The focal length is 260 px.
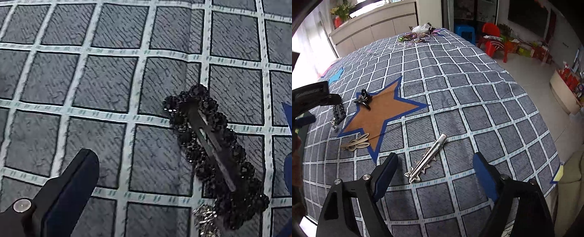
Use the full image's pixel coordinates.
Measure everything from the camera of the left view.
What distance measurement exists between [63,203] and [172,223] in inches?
2.62

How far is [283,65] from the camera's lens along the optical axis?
15.1 cm

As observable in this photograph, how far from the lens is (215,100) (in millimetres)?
141

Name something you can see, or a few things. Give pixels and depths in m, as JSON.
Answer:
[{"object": "black beaded hair clip", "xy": [216, 156], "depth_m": 0.132}]

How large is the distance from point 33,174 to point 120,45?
0.323ft

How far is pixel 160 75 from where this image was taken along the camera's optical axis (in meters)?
0.155

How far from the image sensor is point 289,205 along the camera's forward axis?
0.411 feet

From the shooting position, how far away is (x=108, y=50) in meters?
0.164

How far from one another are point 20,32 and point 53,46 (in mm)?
37

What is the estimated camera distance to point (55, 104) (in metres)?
0.153

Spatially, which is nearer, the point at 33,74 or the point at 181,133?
the point at 181,133

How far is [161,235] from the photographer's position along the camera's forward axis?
127 mm

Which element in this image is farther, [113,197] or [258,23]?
[258,23]

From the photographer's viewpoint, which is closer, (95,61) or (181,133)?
(181,133)

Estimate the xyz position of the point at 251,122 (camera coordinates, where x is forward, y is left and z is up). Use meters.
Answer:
(0.142, -0.061, -0.003)

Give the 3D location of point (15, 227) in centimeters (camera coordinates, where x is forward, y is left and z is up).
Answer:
(6.7, 4.0, -3.4)

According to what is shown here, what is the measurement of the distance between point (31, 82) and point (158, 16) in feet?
0.320

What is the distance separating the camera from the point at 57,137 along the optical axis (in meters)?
0.147
